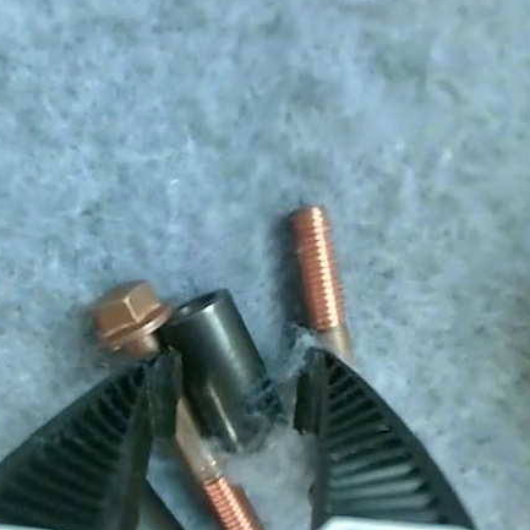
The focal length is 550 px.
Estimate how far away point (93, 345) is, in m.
0.128
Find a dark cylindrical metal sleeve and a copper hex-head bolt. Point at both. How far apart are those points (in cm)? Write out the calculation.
Dark cylindrical metal sleeve: pixel (228, 387), depth ≈ 11.5 cm
Copper hex-head bolt: pixel (323, 295), depth ≈ 12.1 cm
Offset across the image ≈ 2.8 cm
Depth offset = 12.1 − 11.5 = 0.6 cm
Total distance = √(offset across the image² + depth offset²) = √(2.8² + 0.6²) = 2.9 cm
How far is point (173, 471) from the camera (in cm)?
13.2
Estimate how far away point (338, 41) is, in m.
0.121
